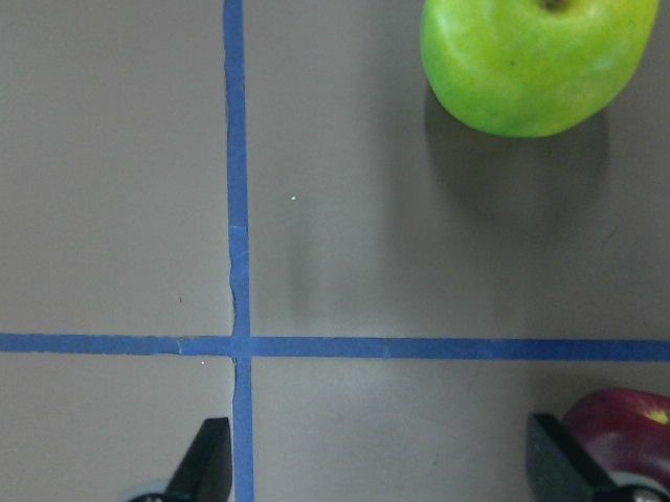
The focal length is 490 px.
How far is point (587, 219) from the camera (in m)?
0.220
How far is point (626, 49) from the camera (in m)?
0.155
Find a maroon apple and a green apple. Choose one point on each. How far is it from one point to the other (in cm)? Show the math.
Maroon apple: pixel (628, 429), depth ≈ 17.6 cm
Green apple: pixel (534, 63), depth ≈ 15.6 cm
Difference in the image plane ≈ 13.3 cm
Depth difference = 17.6 - 15.6 = 2.0 cm
Distance = sqrt(difference in the image plane^2 + depth difference^2) = sqrt(13.3^2 + 2.0^2) = 13.4 cm
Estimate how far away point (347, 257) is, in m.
0.233
